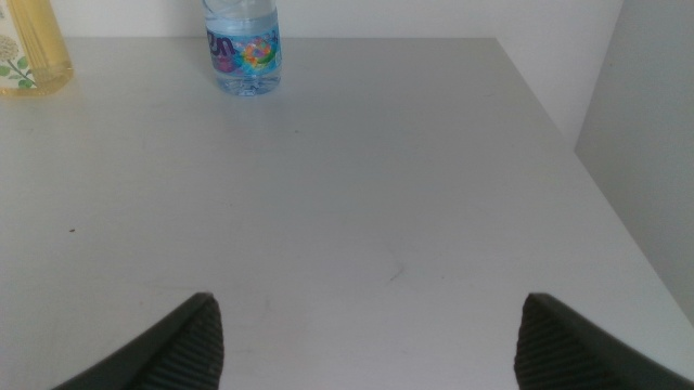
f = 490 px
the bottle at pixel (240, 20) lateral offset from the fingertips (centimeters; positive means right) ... -10.1
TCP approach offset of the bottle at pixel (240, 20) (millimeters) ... 359
